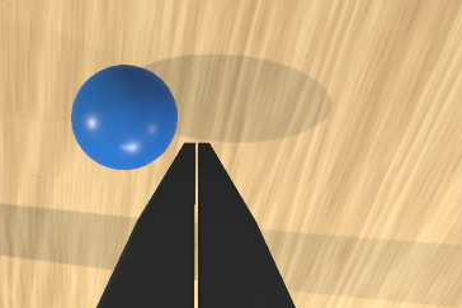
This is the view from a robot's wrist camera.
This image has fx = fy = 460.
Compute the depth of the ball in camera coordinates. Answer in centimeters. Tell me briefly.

Approximately 25.9 centimeters.

